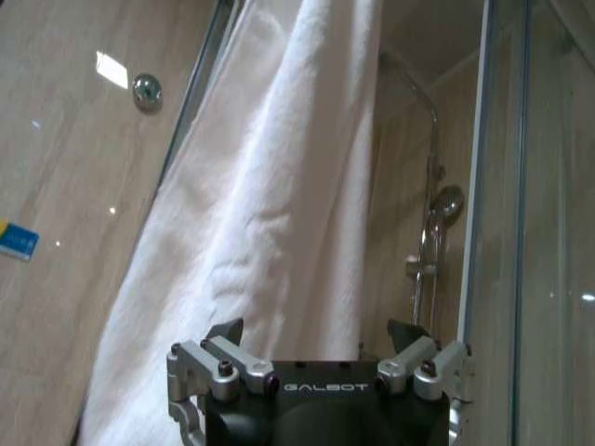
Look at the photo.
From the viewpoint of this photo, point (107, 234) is 33 inches away.
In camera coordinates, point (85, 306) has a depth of 32 inches.
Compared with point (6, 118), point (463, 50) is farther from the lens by 13 inches.
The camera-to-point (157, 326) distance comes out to 10 inches.
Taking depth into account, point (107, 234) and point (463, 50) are 50 inches apart.
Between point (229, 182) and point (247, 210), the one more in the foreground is point (247, 210).
